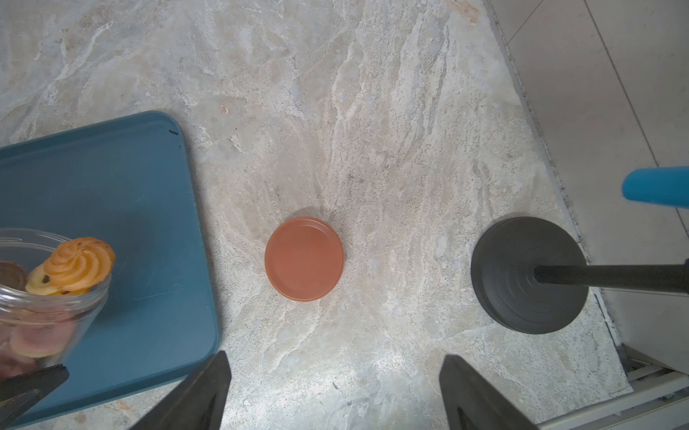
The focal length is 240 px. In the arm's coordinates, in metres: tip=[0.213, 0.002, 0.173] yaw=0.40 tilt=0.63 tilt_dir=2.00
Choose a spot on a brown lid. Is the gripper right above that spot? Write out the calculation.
Brown lid: pixel (304, 259)
Spot straight below the gripper: (337, 305)
Gap right in the image ≈ -0.035 m
Gap up in the image ≈ 0.045 m
Image right, in the arm's axes = (cos(yaw), sin(yaw)) = (cos(0.40), sin(0.40)) = (0.921, 0.389)
Image up, in the arm's axes = (-sin(yaw), cos(yaw)) = (-0.389, 0.921)
Move = gap right × image right + gap up × image up = -0.035 × (0.921, 0.389) + 0.045 × (-0.389, 0.921) = (-0.050, 0.028) m
Goal = tip + move = (0.213, 0.002) + (-0.050, 0.028) = (0.163, 0.030) m
Distance to move = √((-0.050)² + 0.028²) = 0.057 m
Lined up (within 0.02 m)? 0.057 ≥ 0.02, so no
